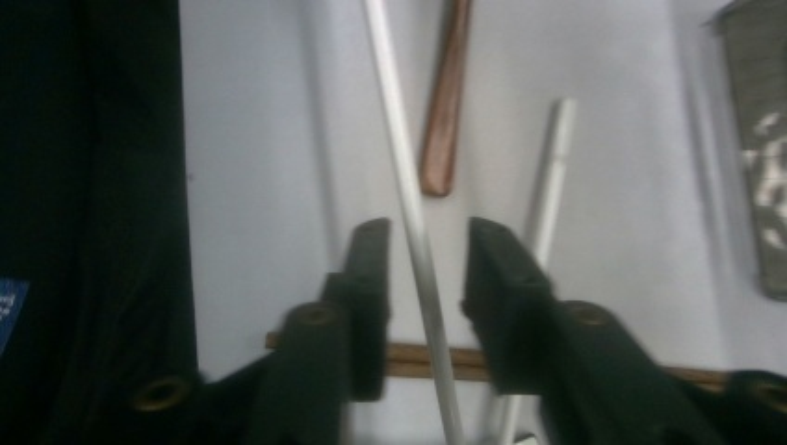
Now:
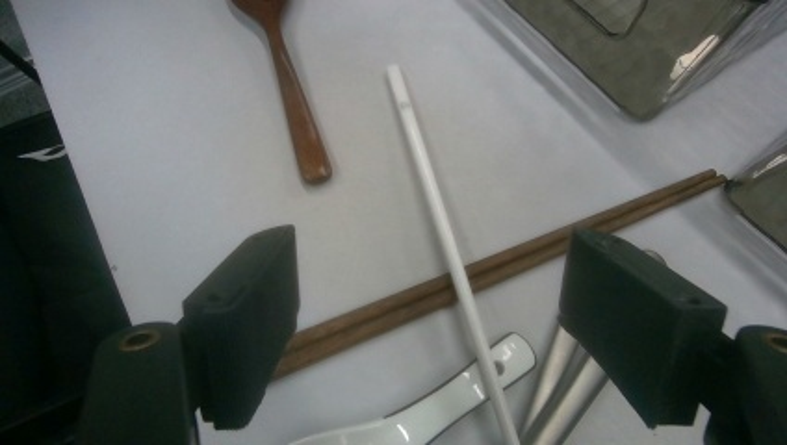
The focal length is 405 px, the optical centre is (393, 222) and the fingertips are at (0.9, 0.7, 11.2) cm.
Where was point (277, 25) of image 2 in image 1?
out of view
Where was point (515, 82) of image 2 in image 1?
[676, 185]
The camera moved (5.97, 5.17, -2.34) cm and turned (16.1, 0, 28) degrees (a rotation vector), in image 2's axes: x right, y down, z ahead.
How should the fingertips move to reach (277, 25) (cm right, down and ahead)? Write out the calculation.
In image 1: out of view, so can't triangulate
Depth ≈ 23.9 cm
Right of the camera ≈ -6.9 cm
Down from the camera ≈ -11.8 cm
Offset = (right, down, depth) - fingertips = (-6.9, -11.8, 23.9) - (0.9, 0.7, 11.2) = (-7.8, -12.5, 12.7) cm
Between the fingers? no
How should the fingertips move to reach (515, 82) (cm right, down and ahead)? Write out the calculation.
In image 1: (676, 185)
Lens distortion: small
Without the rotation = (676, 185) rotated by (-16.1, 0, -28) degrees = (645, 169)
Shift in x = 645 - 515 = 130 px
Pixels from centre = 645 - 393 = 252 px
Depth = (focal length · move right - pixels from centre · move ahead) / shift = (405 · 5.97 - 252 · (-2.34)) / 130 = (2417.85 - (-589.68)) / 130 = 3007.53 / 130 = 23.1 cm
Right of the camera = (x - centre x) · depth / focal length = (515 - 393) · 23.1 / 405 = 7.0 cm
Down from the camera = (y - centre y) · depth / focal length = (82 - 222) · 23.1 / 405 = -8.0 cm
Offset = (right, down, depth) - fingertips = (7.0, -8.0, 23.1) - (0.9, 0.7, 11.2) = (6.1, -8.7, 11.9) cm
Between the fingers? no
